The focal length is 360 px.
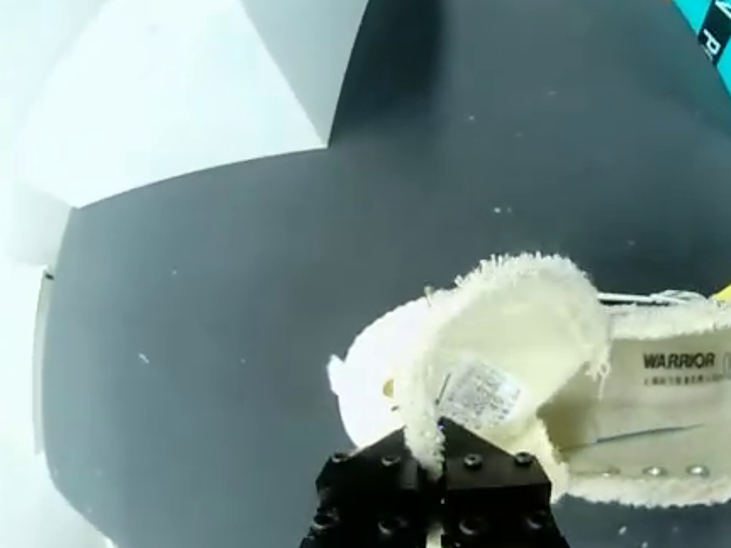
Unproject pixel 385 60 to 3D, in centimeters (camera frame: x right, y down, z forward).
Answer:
(1.0, -18.5, 27.2)

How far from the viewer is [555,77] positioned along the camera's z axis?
22.7 centimetres

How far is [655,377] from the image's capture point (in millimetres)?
137

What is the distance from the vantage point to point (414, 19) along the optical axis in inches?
11.15

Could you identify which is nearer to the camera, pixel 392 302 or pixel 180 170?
pixel 392 302

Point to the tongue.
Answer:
(497, 348)

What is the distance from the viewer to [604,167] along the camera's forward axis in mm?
198

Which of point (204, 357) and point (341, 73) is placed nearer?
point (204, 357)

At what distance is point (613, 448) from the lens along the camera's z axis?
0.437 ft

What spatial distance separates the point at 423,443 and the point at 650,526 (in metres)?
0.195

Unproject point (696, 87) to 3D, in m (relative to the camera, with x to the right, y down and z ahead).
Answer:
(0.292, -0.187, 0.190)

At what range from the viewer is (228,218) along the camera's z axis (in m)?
0.262

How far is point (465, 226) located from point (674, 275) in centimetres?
14.3

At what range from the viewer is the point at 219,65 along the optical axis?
169mm

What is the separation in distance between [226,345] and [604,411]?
0.235m

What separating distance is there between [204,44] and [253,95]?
52 mm

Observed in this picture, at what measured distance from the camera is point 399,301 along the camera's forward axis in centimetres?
20.8
